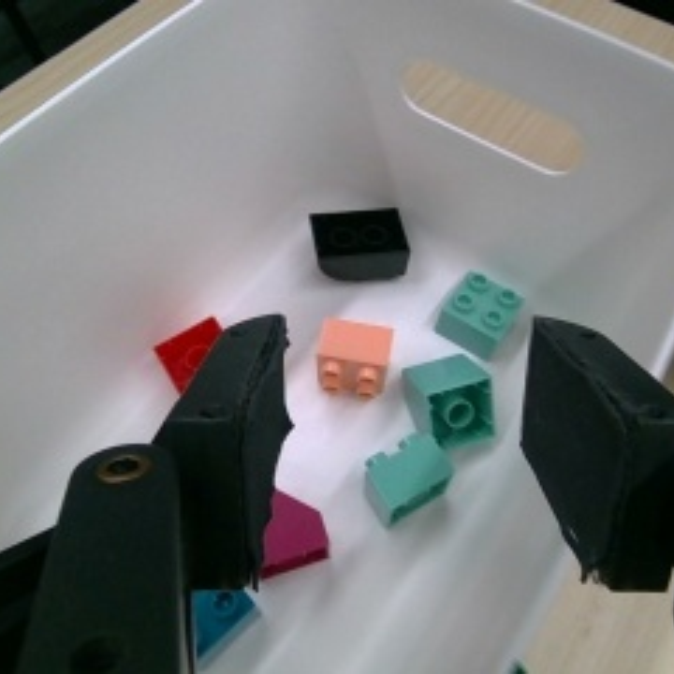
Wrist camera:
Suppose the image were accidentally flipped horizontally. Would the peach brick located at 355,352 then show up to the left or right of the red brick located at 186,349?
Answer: left
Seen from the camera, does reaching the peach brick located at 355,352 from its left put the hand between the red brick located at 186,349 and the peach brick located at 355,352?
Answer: yes
